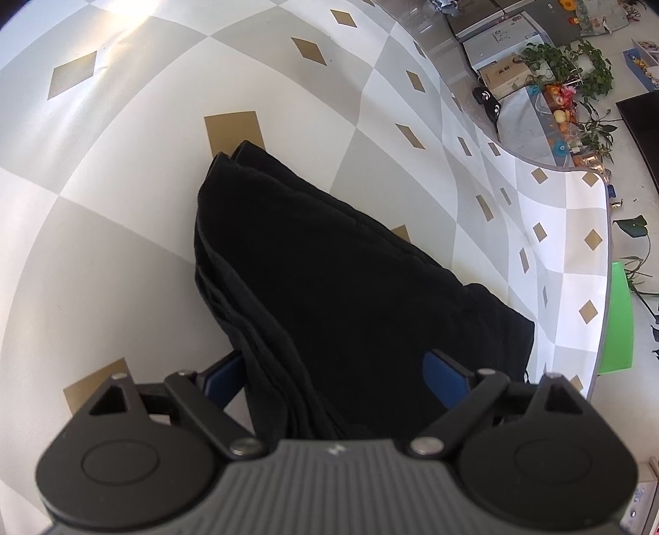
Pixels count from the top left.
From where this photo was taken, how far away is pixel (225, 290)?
About 14.2 cm.
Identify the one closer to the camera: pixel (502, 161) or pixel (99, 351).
Pixel (99, 351).
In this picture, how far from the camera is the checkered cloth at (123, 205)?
About 13.9 cm.
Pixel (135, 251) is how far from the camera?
About 14.0 cm.
